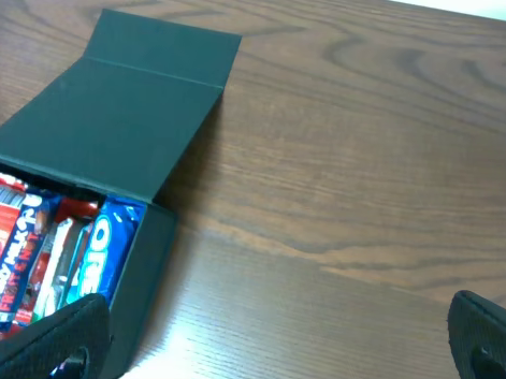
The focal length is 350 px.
Which way should the camera pan to bring the blue packet at (1, 301) to the middle of the frame: left or right?
Options: left | right
Answer: left
Which side of the blue packet at (1, 301) would I tap, right or left as seen in the image, to move it closer to the blue Oreo pack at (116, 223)?
Options: right | left
Answer: left
Counting pixel rows from the top of the image, which of the blue packet at (1, 301) or the blue Oreo pack has the higher row index?
Options: the blue packet | the blue Oreo pack
Answer: the blue packet
